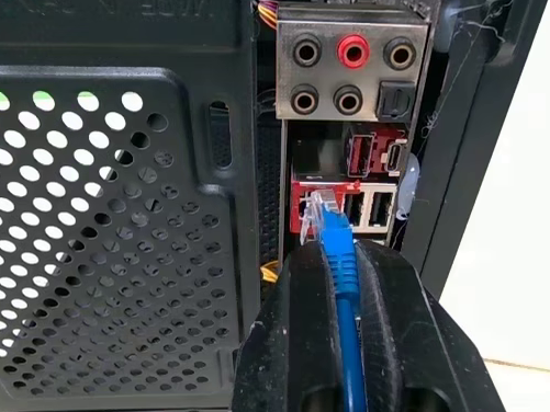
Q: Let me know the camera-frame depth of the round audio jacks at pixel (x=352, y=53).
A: approximately 10.7 centimeters
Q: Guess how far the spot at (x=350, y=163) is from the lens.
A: approximately 12.5 centimeters
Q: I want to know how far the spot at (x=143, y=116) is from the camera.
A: approximately 11.2 centimeters
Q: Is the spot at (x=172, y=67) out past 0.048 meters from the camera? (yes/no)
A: yes
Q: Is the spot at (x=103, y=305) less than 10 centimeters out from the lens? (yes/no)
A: no
